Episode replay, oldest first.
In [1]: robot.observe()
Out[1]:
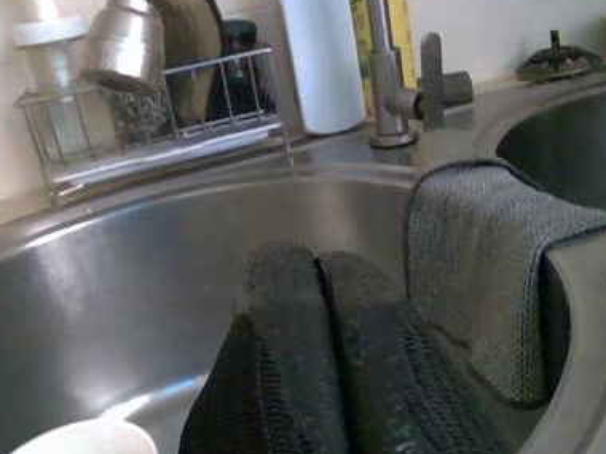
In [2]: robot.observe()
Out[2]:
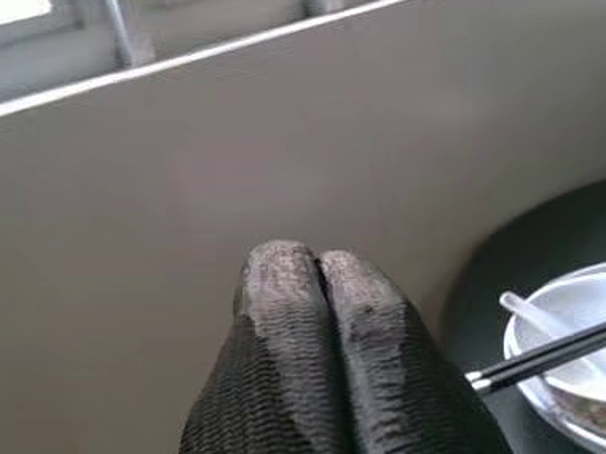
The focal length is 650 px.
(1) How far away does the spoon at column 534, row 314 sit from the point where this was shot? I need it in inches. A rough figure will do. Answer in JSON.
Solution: {"estimate_in": 16}
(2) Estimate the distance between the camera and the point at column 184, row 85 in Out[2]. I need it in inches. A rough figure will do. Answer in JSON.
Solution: {"estimate_in": 17}
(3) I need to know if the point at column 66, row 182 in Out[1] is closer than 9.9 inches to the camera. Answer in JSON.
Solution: {"estimate": false}
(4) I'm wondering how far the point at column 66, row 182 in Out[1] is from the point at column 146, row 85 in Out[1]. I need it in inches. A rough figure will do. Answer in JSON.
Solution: {"estimate_in": 8}
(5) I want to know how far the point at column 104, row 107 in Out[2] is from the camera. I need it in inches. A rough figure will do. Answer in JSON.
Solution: {"estimate_in": 16}
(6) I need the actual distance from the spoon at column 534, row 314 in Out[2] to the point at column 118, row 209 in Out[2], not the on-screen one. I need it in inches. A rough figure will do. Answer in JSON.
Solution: {"estimate_in": 11}
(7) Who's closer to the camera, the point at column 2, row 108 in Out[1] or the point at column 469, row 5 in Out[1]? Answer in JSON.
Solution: {"estimate": "point at column 2, row 108 in Out[1]"}
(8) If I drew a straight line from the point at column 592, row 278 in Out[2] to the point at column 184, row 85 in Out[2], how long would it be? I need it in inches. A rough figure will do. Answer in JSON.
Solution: {"estimate_in": 12}
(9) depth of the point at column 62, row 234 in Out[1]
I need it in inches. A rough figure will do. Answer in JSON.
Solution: {"estimate_in": 18}
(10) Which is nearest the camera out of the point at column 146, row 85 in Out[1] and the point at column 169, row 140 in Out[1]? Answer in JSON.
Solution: {"estimate": "point at column 146, row 85 in Out[1]"}
